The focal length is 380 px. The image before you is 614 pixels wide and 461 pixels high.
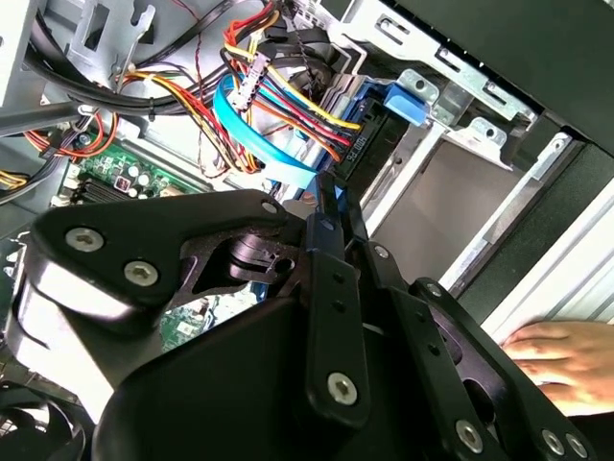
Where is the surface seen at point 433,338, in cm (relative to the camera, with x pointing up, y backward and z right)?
(-2.6, -8.8, 3.0)

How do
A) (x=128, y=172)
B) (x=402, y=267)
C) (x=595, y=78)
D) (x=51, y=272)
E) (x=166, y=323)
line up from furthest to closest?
(x=166, y=323) > (x=128, y=172) > (x=402, y=267) > (x=595, y=78) > (x=51, y=272)

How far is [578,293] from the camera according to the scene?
1.240ft

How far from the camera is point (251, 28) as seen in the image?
17.2cm

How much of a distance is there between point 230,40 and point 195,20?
149 millimetres

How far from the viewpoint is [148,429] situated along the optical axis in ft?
0.174

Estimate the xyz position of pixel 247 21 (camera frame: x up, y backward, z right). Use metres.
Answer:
(0.094, -0.172, -0.026)

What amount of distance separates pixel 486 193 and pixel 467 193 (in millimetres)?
21

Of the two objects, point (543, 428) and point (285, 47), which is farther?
point (285, 47)

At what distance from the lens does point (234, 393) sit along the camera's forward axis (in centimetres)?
6.4

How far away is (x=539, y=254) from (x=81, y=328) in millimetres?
168

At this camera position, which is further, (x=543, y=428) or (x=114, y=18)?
(x=114, y=18)

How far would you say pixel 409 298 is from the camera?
0.100 meters

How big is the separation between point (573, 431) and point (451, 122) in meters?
0.118

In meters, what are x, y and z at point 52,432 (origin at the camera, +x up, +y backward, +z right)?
(-0.172, -0.318, -0.215)

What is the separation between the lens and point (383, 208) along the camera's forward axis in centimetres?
17.3

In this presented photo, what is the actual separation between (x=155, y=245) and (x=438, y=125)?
128 millimetres

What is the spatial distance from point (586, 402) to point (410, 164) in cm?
34.7

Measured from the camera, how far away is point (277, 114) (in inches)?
6.19

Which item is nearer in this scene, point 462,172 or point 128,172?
point 462,172

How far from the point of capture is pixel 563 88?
13.7 cm

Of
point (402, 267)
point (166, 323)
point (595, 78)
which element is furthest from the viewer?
point (166, 323)

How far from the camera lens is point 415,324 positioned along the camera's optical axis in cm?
9.0
